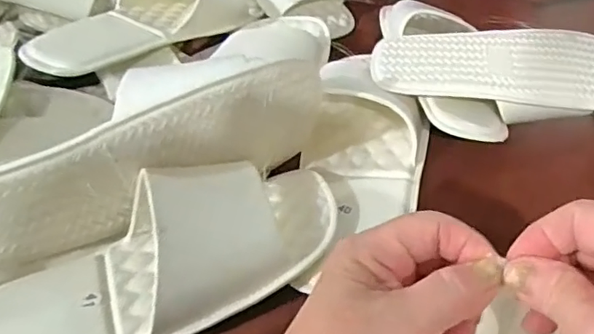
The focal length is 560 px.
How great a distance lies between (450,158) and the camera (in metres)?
0.46

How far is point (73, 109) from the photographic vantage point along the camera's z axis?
0.54 m

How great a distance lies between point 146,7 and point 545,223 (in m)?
0.51

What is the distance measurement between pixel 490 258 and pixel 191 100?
22.9cm

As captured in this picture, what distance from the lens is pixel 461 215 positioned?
414mm

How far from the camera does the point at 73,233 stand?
434 millimetres

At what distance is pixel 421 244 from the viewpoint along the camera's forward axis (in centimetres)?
24.8

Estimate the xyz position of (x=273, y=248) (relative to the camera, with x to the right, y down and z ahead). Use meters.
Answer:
(-0.012, 0.053, 0.385)

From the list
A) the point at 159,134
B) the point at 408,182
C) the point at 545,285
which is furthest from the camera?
the point at 408,182

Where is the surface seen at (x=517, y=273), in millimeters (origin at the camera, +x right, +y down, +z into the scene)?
(96, 47, 231)

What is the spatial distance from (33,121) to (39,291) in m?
0.15

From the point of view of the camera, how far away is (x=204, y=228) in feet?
1.23

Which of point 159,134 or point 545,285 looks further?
point 159,134

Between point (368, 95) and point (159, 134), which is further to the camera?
point (368, 95)

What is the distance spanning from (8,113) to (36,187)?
6.38 inches

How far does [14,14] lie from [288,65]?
0.35 metres

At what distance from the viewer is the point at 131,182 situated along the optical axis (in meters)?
0.41

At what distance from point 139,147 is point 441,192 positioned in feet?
0.72

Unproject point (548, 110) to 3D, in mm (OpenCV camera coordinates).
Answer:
(213, -47, 438)

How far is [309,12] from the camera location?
24.73 inches

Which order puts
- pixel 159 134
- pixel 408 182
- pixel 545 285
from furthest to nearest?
1. pixel 408 182
2. pixel 159 134
3. pixel 545 285

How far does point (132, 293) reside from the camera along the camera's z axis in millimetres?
398
